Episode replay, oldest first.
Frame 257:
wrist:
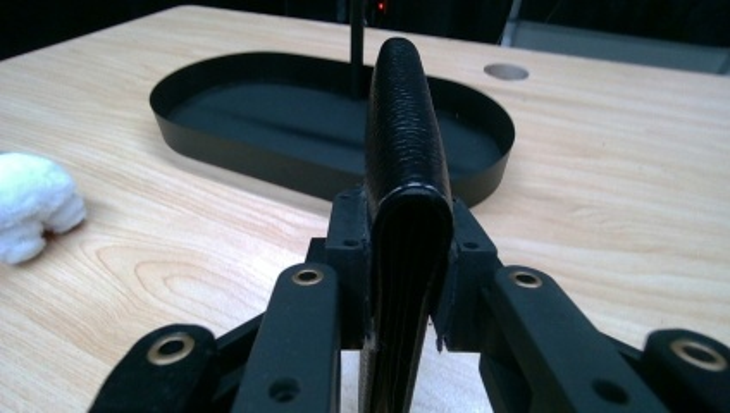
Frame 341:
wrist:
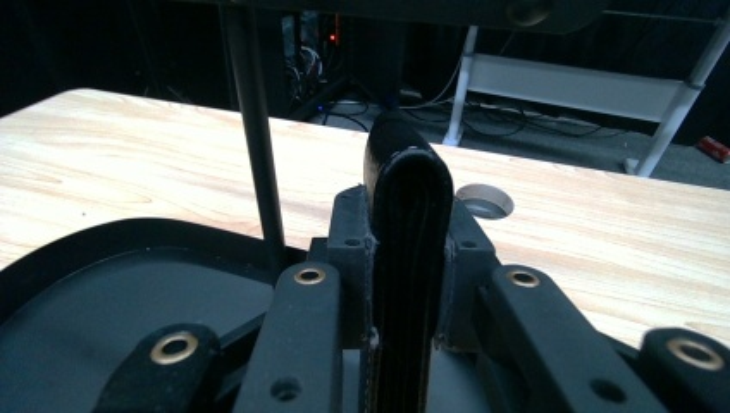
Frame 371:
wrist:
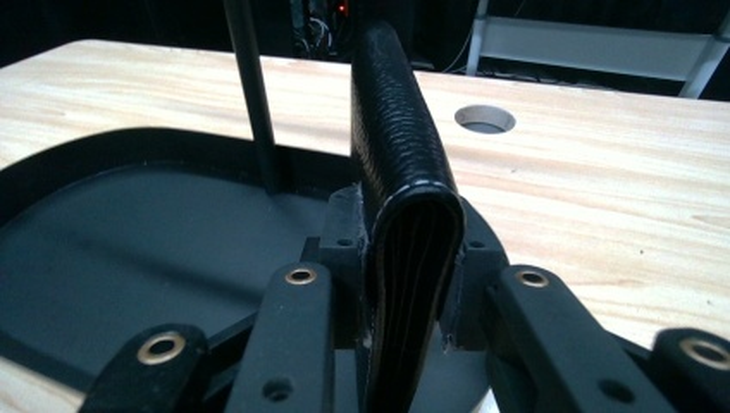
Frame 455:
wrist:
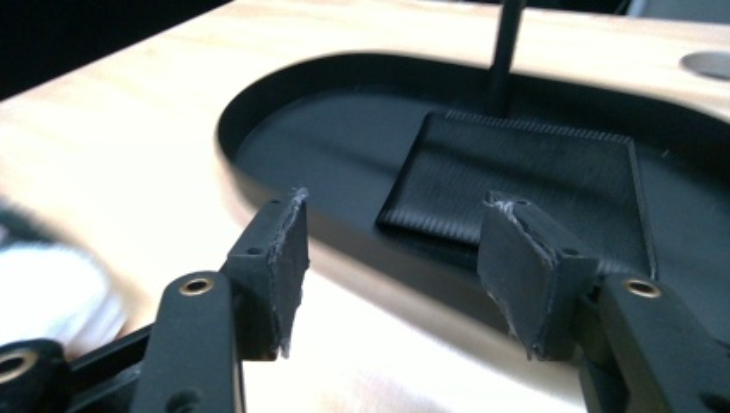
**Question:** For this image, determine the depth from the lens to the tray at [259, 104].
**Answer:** 268 millimetres

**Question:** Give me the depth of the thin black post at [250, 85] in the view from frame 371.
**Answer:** 195 millimetres

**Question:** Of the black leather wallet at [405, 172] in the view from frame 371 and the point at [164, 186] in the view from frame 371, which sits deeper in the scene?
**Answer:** the point at [164, 186] in the view from frame 371

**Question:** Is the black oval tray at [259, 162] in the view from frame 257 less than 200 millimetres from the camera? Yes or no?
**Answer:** no

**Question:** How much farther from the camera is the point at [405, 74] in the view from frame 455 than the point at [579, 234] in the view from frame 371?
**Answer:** 60 millimetres

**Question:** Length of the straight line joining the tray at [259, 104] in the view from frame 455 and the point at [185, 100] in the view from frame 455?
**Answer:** 97 millimetres

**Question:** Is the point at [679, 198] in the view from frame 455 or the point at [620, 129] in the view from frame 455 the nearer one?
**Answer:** the point at [679, 198] in the view from frame 455

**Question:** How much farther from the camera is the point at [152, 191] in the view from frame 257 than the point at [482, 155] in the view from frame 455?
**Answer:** 57 millimetres

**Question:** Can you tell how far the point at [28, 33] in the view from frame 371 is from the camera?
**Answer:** 1034 millimetres

